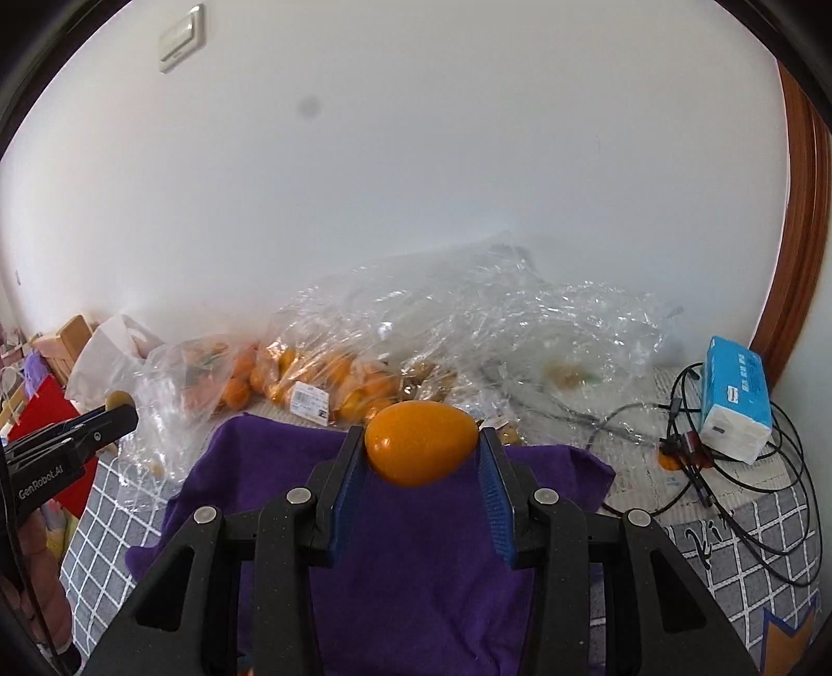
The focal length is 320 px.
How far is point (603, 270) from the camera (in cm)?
30.3
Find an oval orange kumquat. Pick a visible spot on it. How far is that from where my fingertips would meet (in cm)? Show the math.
Where the fingertips would meet: pixel (425, 441), depth ≈ 12.9 cm
Oval orange kumquat: pixel (421, 442), depth ≈ 10.2 cm
Ahead = object depth - fingertip depth = 10.2 - 12.9 = -2.7 cm
Right of the fingertips ≈ -0.1 cm
Down from the fingertips ≈ -0.7 cm
Straight-line distance = sqrt(ahead^2 + right^2 + down^2) = sqrt((-2.7)^2 + (-0.1)^2 + (-0.7)^2) = 2.8 cm
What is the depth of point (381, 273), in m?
0.311
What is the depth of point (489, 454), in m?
0.101
